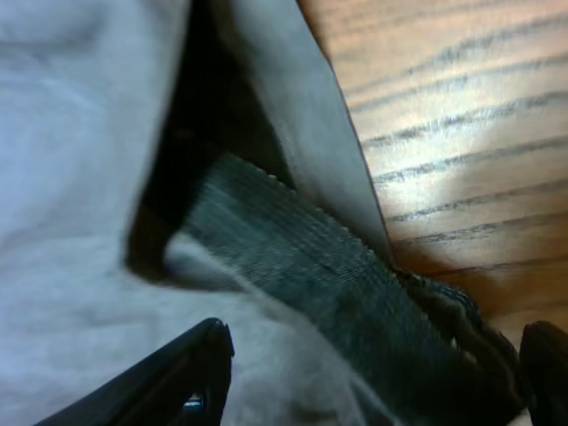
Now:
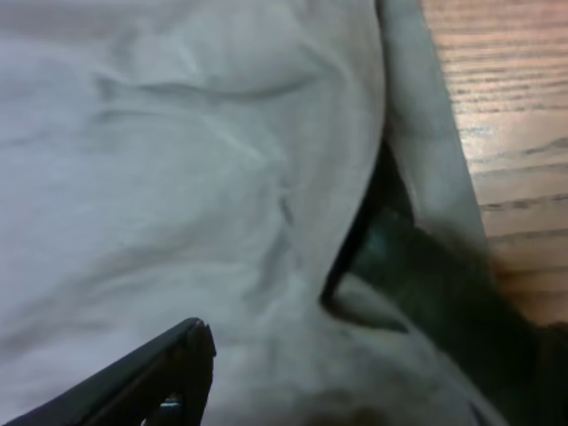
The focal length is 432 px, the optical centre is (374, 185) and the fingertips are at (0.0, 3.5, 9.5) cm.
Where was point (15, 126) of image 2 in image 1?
out of view
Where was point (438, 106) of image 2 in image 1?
[296, 30]
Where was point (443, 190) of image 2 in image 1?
[319, 130]
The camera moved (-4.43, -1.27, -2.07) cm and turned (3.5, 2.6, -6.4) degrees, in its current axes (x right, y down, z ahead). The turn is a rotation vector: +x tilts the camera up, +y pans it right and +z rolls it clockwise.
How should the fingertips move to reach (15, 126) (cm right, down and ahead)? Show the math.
Same point in image 1: out of view, so can't triangulate
Depth ≈ 18.9 cm
Right of the camera ≈ -15.9 cm
Down from the camera ≈ -2.6 cm
Offset = (right, down, depth) − fingertips = (-15.9, -2.6, 18.9) − (0.0, 3.5, 9.5) = (-15.9, -6.1, 9.4) cm
Would closing now pinch that exact spot? no
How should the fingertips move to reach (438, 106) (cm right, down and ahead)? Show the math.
Same point in image 1: (296, 30)
Lens distortion: small
With the camera's turn undone = (296, 30) rotated by (-3.5, -2.6, 6.4) degrees = (294, 49)
Shift in x = 294 − 438 = -144 px
Pixels from centre = 294 − 374 = -80 px
Depth = (focal length × move right − pixels from centre × move ahead) ÷ shift = (432 × (-4.43) − (-80) × (-2.07)) ÷ (-144) = (-1913.76 − 165.6) ÷ (-144) = -2079.36 ÷ (-144) = 14.4 cm
Right of the camera = (x − centre x) × depth ÷ focal length = (438 − 374) × 14.4 ÷ 432 = 2.1 cm
Down from the camera = (y − centre y) × depth ÷ focal length = (106 − 185) × 14.4 ÷ 432 = -2.6 cm
Offset = (right, down, depth) − fingertips = (2.1, -2.6, 14.4) − (0.0, 3.5, 9.5) = (2.1, -6.1, 4.9) cm
Would closing now pinch that exact spot? no
